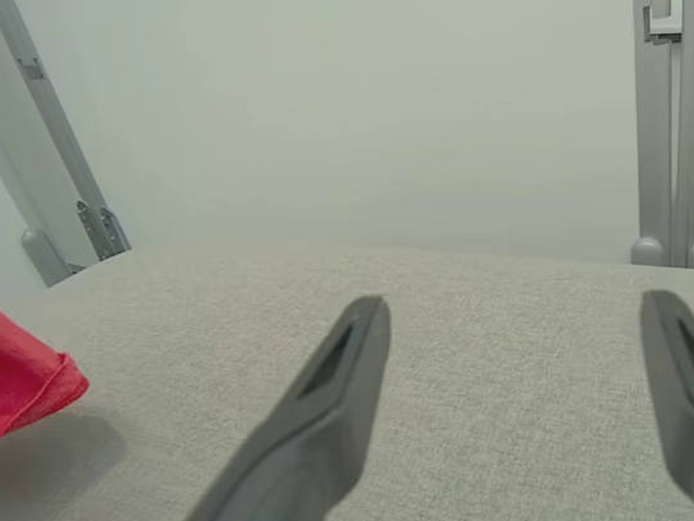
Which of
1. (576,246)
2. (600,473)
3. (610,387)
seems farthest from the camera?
(576,246)

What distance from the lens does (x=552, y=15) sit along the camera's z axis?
636 millimetres

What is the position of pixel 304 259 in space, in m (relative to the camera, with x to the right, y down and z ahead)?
(-0.033, -0.001, 0.565)

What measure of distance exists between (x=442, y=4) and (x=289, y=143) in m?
0.322

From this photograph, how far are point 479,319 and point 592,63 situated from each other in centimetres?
38.1

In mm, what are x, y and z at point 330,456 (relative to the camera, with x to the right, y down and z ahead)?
(-2, 26, 85)

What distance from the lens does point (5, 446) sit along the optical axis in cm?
42.9

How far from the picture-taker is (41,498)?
1.231ft

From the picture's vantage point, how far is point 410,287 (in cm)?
46.9

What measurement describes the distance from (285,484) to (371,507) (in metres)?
0.237

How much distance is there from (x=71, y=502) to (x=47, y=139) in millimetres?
989

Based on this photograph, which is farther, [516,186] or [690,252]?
[516,186]

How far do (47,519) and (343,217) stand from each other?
2.102 ft

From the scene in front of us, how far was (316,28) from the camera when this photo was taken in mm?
816

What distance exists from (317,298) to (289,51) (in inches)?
18.86

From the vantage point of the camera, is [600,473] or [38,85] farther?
[38,85]

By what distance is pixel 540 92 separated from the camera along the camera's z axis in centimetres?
68.3

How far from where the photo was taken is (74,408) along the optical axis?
442 mm

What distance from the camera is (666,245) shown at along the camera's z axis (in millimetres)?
683

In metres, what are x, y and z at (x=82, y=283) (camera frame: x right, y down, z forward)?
(-0.240, 0.022, 0.654)

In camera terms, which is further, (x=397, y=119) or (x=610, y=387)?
(x=397, y=119)

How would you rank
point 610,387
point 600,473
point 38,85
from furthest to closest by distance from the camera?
1. point 38,85
2. point 610,387
3. point 600,473

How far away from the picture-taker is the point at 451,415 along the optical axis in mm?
330
